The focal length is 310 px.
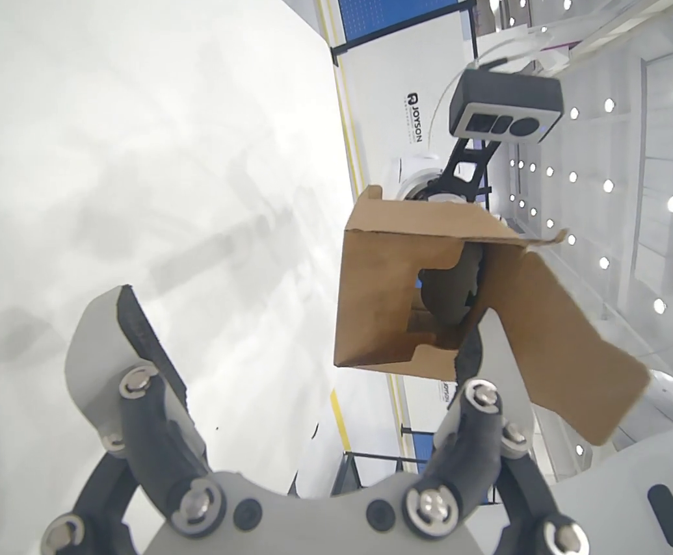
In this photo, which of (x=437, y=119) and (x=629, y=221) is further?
(x=629, y=221)

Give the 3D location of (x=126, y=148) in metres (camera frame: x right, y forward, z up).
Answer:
(-0.137, 0.196, 0.085)

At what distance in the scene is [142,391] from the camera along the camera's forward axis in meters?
0.072

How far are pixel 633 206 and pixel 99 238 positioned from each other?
608.9 centimetres

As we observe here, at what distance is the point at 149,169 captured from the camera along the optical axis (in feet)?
0.699

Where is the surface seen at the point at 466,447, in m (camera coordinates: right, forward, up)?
(0.030, 0.071, -0.039)

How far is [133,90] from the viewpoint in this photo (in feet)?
0.669

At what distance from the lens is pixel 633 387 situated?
0.310 feet

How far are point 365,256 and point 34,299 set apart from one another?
6.42 inches

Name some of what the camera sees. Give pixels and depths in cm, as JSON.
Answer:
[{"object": "carton", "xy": [376, 286], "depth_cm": 15.6}]

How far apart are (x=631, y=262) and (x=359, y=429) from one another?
188.43 inches

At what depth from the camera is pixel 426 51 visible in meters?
2.567

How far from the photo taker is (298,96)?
18.61 inches

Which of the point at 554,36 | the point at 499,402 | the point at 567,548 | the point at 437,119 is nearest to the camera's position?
the point at 567,548

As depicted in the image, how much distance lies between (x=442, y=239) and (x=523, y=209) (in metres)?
7.278

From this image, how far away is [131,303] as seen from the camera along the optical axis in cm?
9.7

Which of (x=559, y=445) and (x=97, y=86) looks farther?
(x=559, y=445)

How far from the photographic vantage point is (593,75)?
185.31 inches
